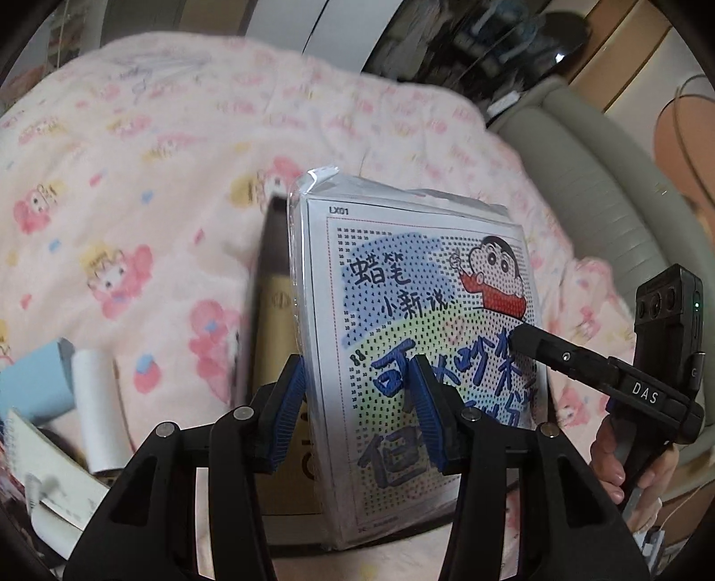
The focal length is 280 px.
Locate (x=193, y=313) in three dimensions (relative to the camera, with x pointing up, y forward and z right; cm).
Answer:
(-1.5, 19.3, -13.2)

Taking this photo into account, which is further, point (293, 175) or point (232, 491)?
point (293, 175)

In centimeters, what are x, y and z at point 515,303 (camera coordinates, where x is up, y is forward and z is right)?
(-0.6, 16.6, 10.8)

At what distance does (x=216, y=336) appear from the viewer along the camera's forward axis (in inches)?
7.60

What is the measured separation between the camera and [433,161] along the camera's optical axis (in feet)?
1.77

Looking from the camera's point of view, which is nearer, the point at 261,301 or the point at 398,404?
the point at 398,404

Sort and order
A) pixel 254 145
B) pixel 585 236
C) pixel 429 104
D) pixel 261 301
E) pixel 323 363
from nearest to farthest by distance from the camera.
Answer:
1. pixel 323 363
2. pixel 261 301
3. pixel 254 145
4. pixel 585 236
5. pixel 429 104

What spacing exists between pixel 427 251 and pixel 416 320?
0.128 ft

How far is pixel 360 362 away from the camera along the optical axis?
0.381ft

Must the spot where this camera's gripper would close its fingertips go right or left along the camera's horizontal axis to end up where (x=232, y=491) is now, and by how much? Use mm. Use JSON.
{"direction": "left", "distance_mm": 28}

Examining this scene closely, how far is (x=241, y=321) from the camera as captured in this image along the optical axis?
0.21 metres

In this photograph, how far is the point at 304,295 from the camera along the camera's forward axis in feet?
0.37

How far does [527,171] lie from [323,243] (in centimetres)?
109.5

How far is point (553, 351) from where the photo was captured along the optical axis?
145 millimetres

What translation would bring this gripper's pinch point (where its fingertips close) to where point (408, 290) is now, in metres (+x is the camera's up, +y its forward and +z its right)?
(0.037, 0.004, 0.025)

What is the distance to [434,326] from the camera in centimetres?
13.6

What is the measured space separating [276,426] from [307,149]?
34.7cm

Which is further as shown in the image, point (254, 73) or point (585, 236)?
point (585, 236)

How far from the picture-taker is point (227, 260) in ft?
0.76

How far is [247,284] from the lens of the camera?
0.23 metres

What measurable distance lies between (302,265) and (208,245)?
0.17 metres

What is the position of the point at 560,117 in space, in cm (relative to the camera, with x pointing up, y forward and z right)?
(77.7, 77.1, 88.8)

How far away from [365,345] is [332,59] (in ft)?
5.89

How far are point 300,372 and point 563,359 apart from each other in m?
0.17

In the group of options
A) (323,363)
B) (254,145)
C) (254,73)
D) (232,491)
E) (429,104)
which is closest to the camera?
(232,491)

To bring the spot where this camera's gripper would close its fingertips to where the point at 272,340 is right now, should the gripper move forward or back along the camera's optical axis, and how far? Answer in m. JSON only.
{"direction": "forward", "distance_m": 0.086}

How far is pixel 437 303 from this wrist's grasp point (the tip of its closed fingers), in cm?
5.3
